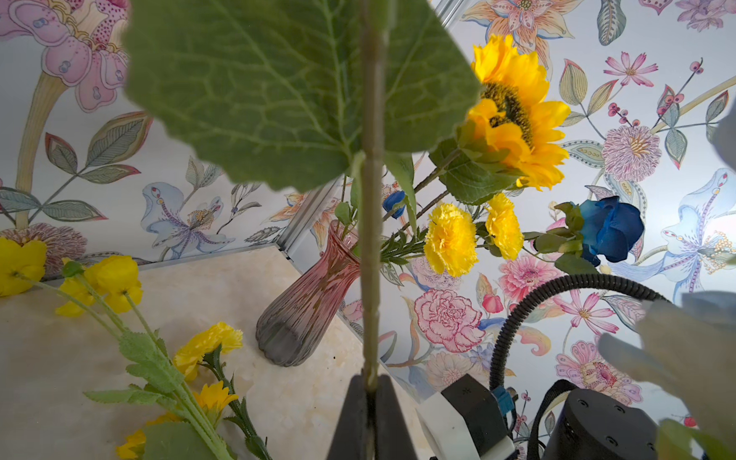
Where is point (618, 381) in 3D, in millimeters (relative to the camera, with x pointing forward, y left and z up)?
(554, -501, -283)

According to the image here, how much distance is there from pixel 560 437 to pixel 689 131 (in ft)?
2.021

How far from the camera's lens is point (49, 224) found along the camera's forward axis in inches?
11.96

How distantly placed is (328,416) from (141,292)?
304 millimetres

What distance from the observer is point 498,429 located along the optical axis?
0.560 feet

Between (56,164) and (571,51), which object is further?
(571,51)

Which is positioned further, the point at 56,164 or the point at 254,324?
the point at 254,324

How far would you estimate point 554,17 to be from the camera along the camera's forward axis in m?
0.556

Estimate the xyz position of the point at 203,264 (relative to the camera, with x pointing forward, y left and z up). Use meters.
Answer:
(0.497, 0.286, -0.057)

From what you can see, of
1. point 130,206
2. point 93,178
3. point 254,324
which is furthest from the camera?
point 254,324

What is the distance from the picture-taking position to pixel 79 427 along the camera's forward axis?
256mm

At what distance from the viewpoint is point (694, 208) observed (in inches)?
19.75

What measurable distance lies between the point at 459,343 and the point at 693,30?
0.699 metres

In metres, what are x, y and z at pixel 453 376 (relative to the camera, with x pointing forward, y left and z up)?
(0.660, -0.202, -0.323)

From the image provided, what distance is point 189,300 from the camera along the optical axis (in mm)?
424

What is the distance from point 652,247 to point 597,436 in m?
0.535

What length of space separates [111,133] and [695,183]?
0.878m

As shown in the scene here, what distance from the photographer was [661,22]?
50.2 cm

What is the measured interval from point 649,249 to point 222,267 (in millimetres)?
804

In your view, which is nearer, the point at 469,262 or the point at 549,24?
the point at 469,262

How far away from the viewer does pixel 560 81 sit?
0.558 metres

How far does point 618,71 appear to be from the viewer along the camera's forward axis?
527 mm

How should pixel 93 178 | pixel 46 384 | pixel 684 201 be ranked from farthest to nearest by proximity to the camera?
pixel 684 201
pixel 93 178
pixel 46 384
